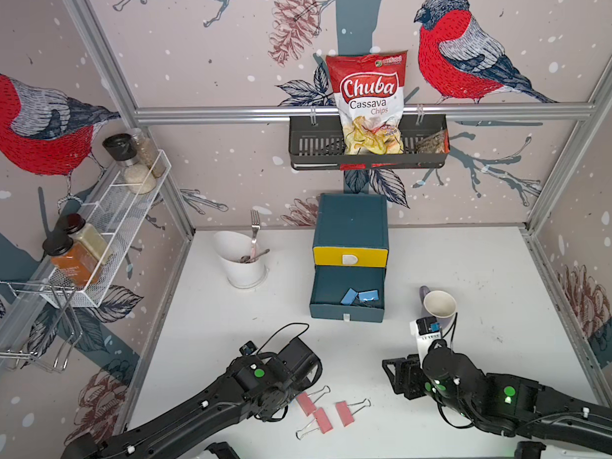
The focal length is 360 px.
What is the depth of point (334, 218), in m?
0.946
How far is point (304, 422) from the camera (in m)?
0.834
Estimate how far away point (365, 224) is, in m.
0.929
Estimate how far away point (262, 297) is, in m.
1.072
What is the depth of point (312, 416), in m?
0.839
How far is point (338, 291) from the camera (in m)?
0.950
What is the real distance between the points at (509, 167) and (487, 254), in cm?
27.8
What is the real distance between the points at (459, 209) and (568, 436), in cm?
85.4
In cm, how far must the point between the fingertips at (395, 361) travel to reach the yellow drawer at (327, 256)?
30.2
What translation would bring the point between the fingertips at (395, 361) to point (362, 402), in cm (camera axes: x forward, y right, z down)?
9.9, -6.5, 12.5
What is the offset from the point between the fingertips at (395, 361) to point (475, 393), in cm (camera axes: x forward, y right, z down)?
-20.8, 9.1, -1.1
